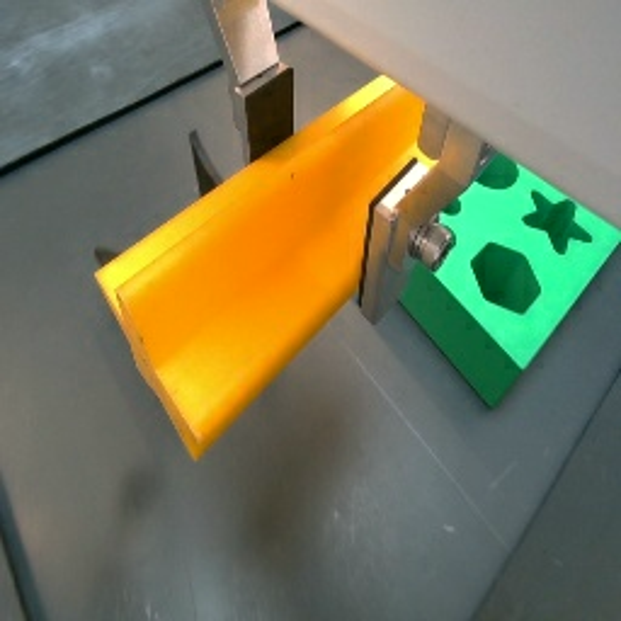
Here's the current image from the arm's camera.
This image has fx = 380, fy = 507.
camera depth of the surface at (481, 406):
298 mm
camera depth of the surface at (192, 241):
119 mm
camera depth of the surface at (275, 158):
145 mm
camera depth of the surface at (396, 187):
119 mm
camera depth of the surface at (231, 217):
127 mm
camera depth of the surface at (282, 306):
135 mm
3D dist the surface at (275, 158) to the surface at (192, 241):
45 mm
the surface at (134, 452) depth:
274 mm
